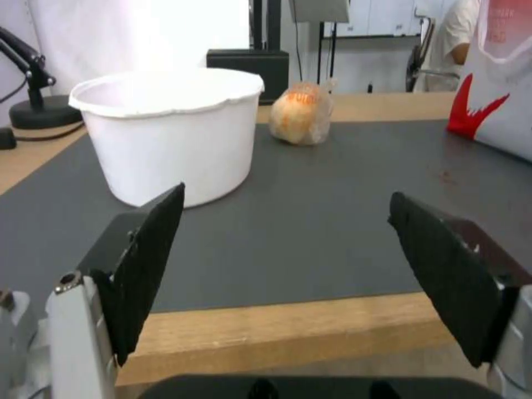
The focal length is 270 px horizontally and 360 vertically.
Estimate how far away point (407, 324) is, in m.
0.20
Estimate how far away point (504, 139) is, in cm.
42.3
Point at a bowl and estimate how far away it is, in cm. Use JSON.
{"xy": [171, 133], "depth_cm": 26.4}
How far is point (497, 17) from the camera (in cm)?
38.7
